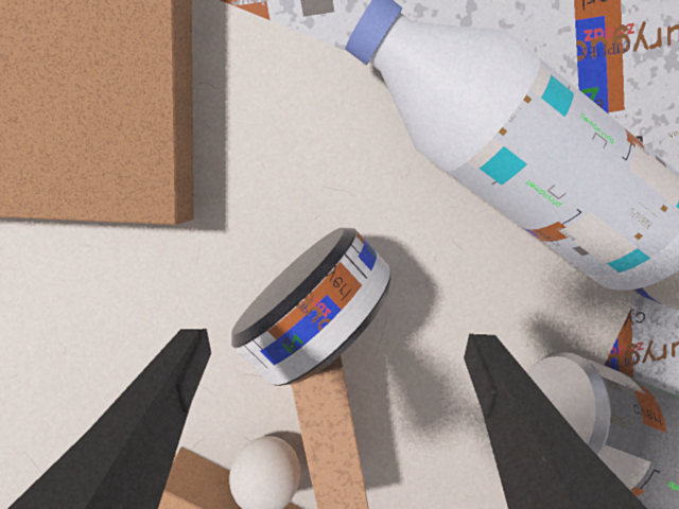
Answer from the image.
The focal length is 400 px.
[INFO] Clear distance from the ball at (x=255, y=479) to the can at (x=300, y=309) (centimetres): 6
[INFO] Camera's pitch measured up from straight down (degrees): 11
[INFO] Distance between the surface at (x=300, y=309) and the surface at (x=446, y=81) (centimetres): 12
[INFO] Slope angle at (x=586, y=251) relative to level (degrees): 60
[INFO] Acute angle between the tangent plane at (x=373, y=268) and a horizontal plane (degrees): 60
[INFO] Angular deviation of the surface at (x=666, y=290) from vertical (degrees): 0
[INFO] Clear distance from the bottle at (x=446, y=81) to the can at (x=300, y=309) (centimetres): 5
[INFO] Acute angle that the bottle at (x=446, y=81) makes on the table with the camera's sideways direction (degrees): 34
